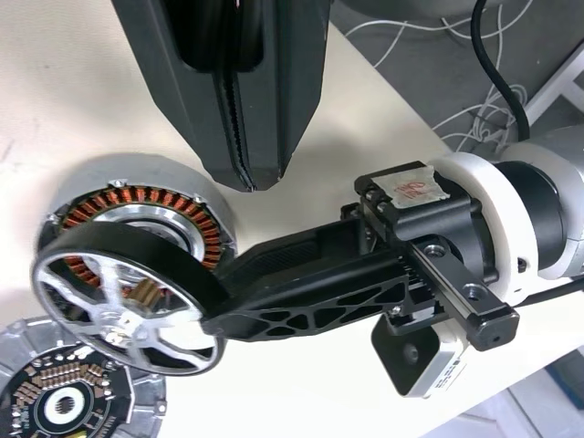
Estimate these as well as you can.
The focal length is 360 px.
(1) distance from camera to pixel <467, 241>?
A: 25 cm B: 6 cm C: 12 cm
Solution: C
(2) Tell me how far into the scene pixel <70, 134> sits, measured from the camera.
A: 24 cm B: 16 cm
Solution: B
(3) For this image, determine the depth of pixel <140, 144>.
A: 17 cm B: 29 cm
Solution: A
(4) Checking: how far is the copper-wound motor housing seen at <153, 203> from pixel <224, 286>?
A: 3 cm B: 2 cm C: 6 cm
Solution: C
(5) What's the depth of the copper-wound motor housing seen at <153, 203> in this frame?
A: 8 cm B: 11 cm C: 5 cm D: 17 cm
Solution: D
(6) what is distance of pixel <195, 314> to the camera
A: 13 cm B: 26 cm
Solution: A
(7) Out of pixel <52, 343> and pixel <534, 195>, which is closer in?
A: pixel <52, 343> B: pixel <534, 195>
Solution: B
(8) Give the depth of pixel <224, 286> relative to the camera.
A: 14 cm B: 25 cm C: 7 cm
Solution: A
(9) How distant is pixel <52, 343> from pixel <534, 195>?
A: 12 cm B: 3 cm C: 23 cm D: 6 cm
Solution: C
